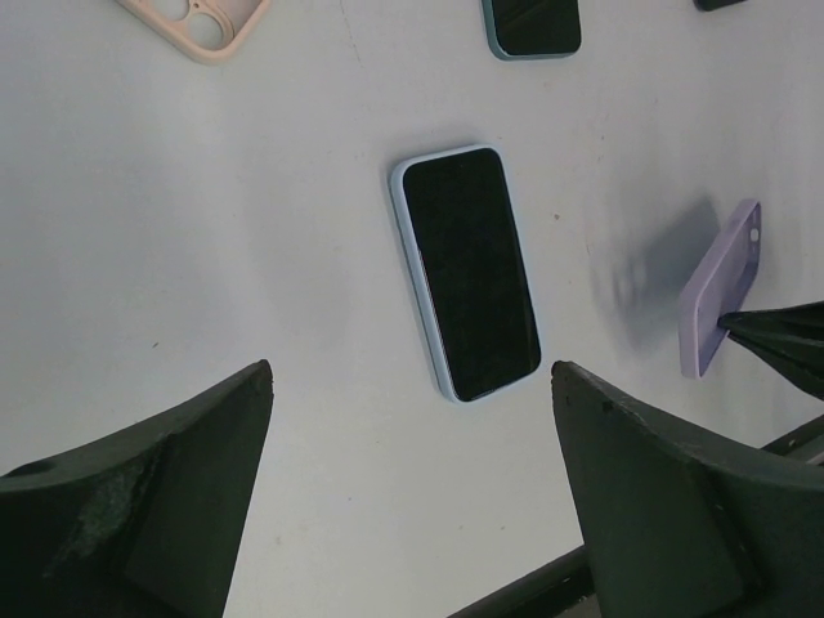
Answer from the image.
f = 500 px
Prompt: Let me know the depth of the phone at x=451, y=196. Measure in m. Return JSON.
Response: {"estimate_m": 0.292}

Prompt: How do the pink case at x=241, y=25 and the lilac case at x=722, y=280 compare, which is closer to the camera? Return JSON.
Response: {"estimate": "pink case"}

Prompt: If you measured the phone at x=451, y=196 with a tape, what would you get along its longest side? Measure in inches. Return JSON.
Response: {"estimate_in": 5.8}

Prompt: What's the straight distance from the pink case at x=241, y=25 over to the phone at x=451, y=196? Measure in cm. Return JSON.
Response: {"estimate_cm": 13.7}

